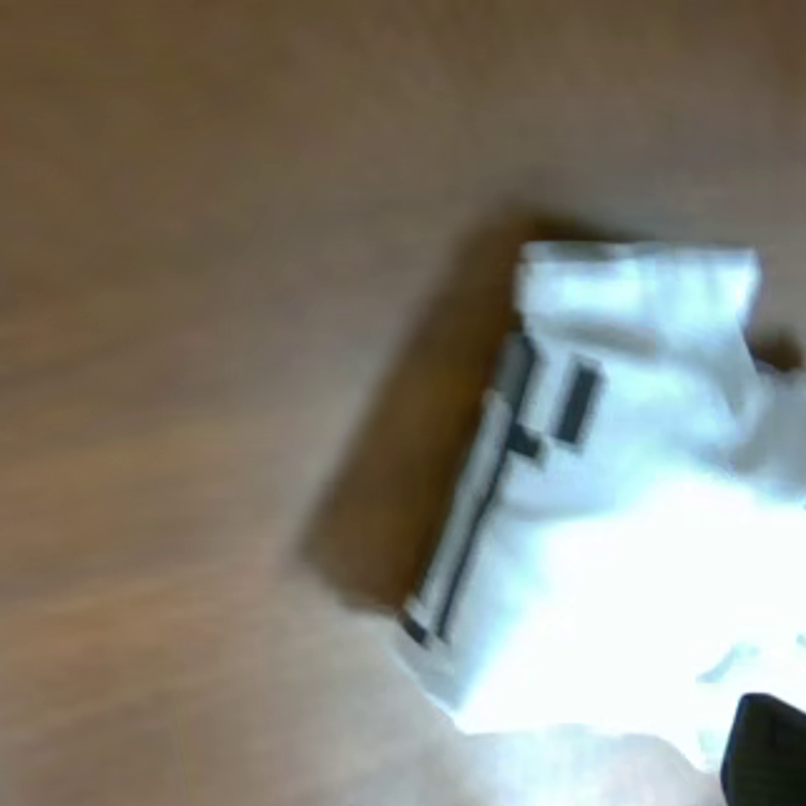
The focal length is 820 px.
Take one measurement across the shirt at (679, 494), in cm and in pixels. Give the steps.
Physical span ≈ 17.8 cm
Opposite edges: (599, 732), (757, 268)
Span in the image = √((757 - 599)² + (732 - 268)²) = 490 px
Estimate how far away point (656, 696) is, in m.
0.29
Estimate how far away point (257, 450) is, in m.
0.25
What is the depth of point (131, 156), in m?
0.21
